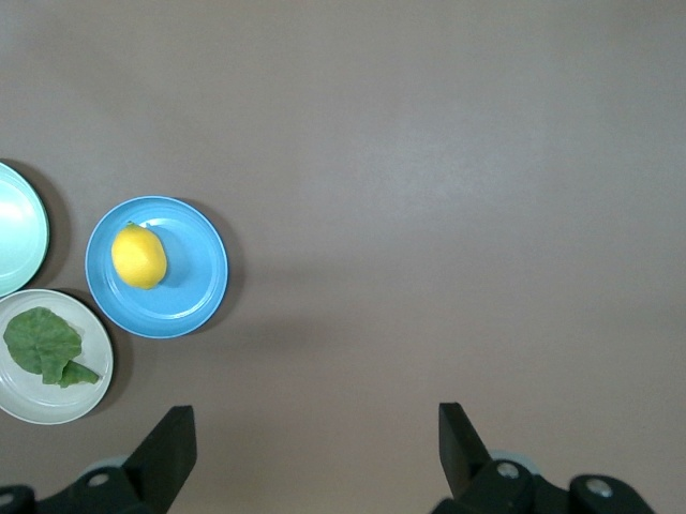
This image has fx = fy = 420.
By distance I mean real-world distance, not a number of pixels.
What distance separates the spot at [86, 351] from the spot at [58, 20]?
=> ~458 mm
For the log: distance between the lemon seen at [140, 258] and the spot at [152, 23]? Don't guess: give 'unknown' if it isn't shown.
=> ~320 mm
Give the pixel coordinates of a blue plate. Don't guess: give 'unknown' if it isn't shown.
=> [191, 292]
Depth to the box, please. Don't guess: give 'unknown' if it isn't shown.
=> unknown
